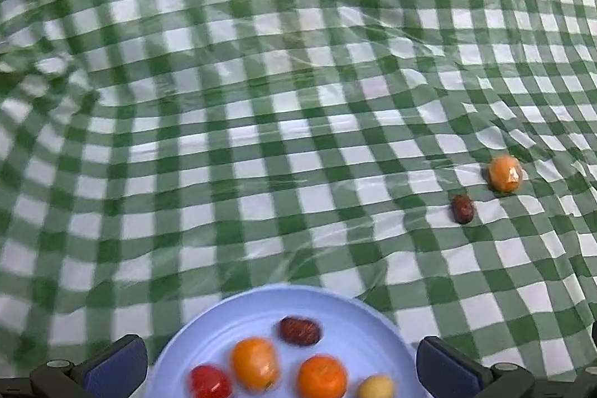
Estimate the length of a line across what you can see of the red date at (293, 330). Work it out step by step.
Real size ~ 3.3 cm
Edges: (279, 329), (321, 334)
Size in pixels = sqrt((321 - 279)**2 + (334 - 329)**2) = 42 px
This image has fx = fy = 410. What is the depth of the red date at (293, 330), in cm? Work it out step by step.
Depth = focal length * real size / size in pixels = 410 * 3.3 / 42 = 32.2 cm
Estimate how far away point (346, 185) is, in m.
0.44
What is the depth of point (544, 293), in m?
0.33
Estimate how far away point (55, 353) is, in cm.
29.7
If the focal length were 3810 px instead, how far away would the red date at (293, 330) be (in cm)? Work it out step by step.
Depth = focal length * real size / size in pixels = 3810 * 3.3 / 42 = 299.4 cm
